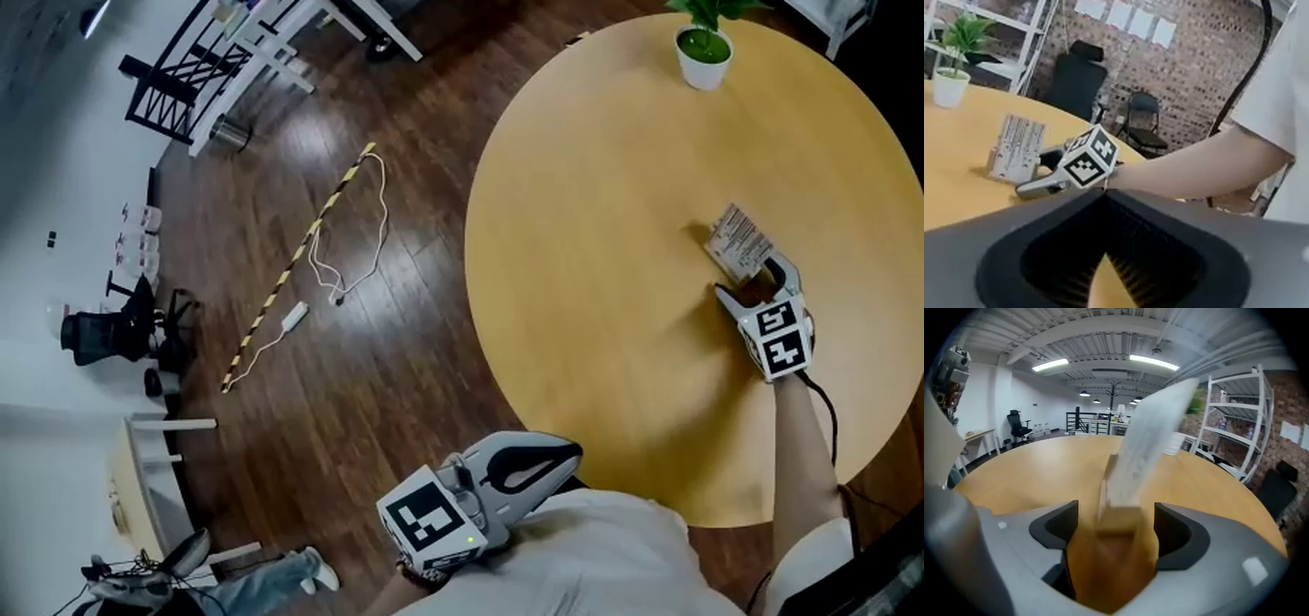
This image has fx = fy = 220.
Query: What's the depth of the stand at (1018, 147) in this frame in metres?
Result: Roughly 0.46 meters.
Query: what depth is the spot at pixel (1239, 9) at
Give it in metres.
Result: Roughly 2.52 meters.
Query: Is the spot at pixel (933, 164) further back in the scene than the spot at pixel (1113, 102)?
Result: No.
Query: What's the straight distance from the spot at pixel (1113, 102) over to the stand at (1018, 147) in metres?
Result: Roughly 2.52 meters.
